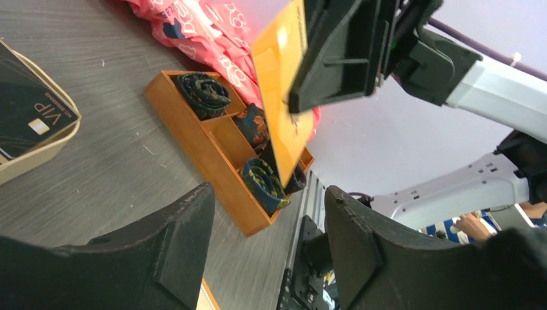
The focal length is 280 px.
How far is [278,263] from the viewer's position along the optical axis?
1.419 feet

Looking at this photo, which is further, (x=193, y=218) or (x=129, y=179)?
(x=129, y=179)

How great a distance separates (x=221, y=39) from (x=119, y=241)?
1.785 feet

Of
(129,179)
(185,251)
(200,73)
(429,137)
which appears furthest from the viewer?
(429,137)

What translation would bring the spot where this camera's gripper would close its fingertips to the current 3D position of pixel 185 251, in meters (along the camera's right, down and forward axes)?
(-0.028, 0.015, -0.052)

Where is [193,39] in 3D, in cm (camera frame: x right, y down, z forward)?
(-14.1, -20.9, 49.3)

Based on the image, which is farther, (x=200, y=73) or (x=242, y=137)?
(x=242, y=137)

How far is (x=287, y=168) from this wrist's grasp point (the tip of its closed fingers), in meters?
0.017

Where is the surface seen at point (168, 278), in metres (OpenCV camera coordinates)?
(-0.031, 0.036, 0.082)

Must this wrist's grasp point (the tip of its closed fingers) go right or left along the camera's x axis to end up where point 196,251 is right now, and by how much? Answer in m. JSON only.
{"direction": "left", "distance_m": 0.028}

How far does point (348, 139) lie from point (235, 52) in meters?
0.353

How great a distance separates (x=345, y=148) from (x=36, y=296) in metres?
0.727

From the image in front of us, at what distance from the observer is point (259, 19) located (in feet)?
2.099

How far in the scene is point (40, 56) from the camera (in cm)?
29.7

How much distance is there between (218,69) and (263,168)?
0.705 ft

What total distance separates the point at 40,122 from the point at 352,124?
61.8cm

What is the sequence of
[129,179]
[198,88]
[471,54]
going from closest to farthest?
1. [471,54]
2. [129,179]
3. [198,88]

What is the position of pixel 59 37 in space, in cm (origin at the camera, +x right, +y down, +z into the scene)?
(-25.7, -14.4, 33.1)

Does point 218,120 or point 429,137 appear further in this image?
point 429,137

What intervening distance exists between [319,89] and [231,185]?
0.837 ft

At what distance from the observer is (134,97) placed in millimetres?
378

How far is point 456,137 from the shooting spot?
26.03 inches

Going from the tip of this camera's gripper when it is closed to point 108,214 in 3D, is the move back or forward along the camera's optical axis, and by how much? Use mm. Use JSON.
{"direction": "forward", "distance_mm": 113}

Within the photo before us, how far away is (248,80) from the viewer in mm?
557

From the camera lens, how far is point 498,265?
38 millimetres

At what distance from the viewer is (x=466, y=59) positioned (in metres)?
0.259

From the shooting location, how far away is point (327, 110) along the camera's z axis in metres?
0.694
